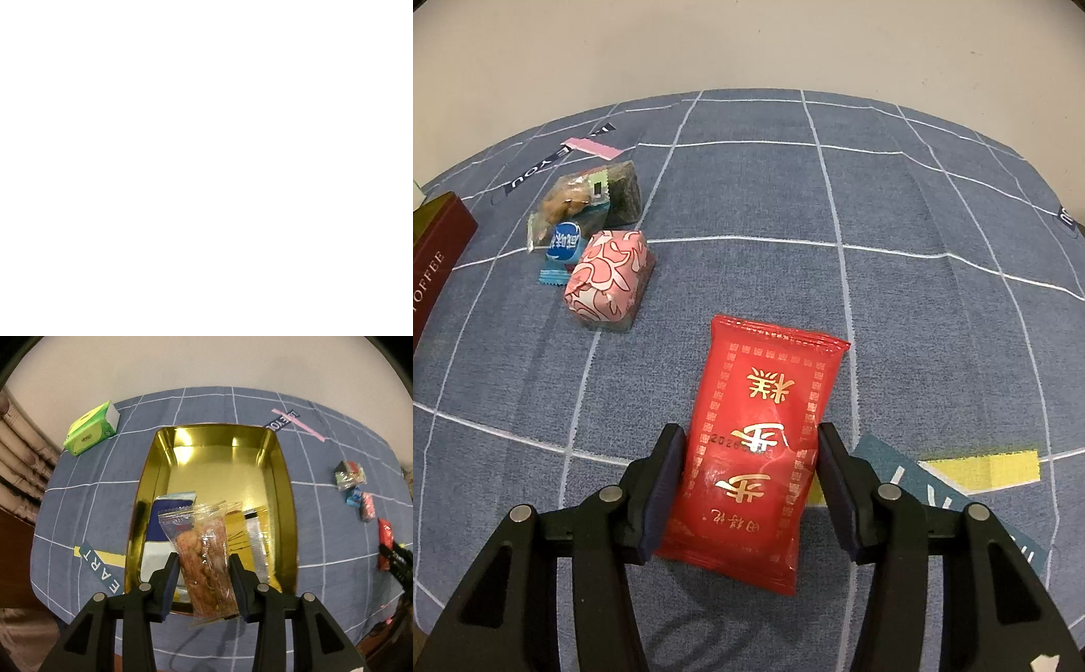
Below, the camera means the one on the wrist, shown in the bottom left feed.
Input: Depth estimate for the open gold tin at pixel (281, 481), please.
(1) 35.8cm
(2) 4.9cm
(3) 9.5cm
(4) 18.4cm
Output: 4
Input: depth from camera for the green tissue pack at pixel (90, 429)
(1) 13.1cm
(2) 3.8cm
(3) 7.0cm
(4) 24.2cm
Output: 4
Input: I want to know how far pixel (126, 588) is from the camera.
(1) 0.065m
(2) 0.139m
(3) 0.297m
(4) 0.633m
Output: 2
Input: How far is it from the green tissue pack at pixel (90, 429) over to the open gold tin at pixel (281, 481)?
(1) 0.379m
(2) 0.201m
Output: 1
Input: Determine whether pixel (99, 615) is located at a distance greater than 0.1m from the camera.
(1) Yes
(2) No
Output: 2
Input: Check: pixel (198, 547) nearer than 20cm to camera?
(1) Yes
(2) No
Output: 1
